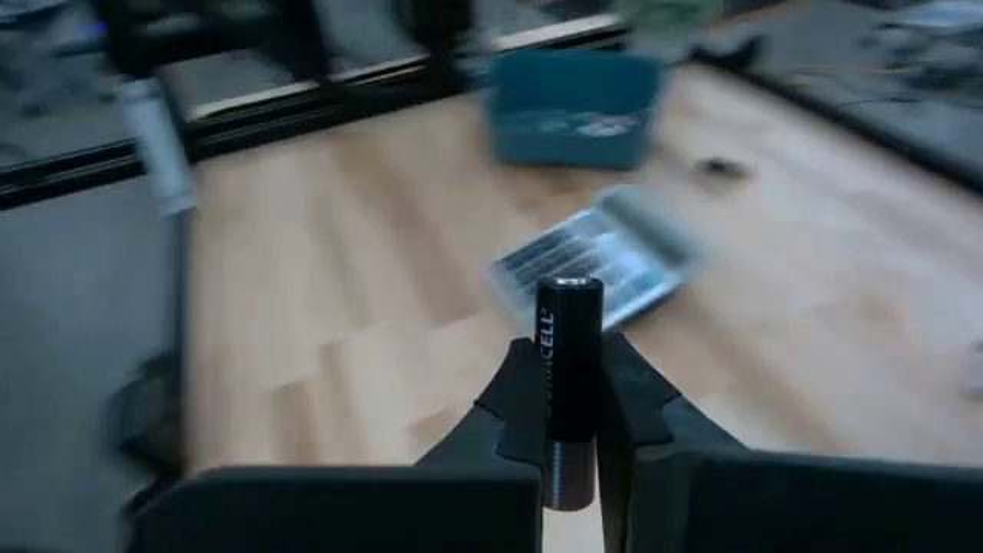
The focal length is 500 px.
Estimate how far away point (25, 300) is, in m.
0.504
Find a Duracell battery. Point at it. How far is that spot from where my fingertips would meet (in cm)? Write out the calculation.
Where the fingertips would meet: at (546, 363), depth ≈ 10.9 cm
Duracell battery: at (569, 297), depth ≈ 9.0 cm
Forward = object depth − fingertip depth = 9.0 − 10.9 = -1.9 cm
Right of the fingertips ≈ 0.2 cm
Down from the fingertips ≈ -1.5 cm
Total distance = √(forward² + right² + down²) = √((-1.9)² + 0.2² + (-1.5)²) = 2.4 cm
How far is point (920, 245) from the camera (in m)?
0.456
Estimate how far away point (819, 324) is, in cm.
39.8
